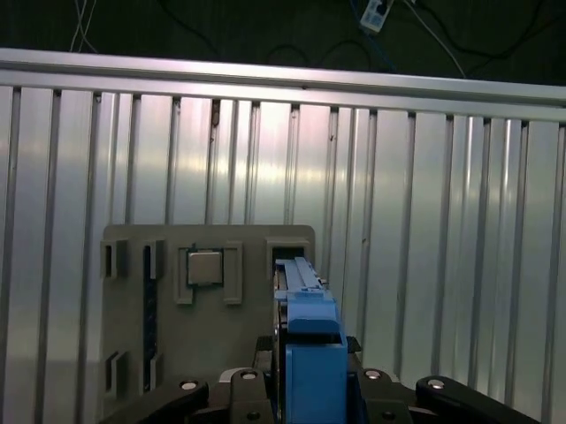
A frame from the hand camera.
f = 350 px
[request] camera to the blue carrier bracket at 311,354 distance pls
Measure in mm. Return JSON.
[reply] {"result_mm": 121}
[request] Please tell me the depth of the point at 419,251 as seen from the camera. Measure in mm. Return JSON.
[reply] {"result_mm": 356}
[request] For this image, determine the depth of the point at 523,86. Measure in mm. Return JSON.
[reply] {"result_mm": 357}
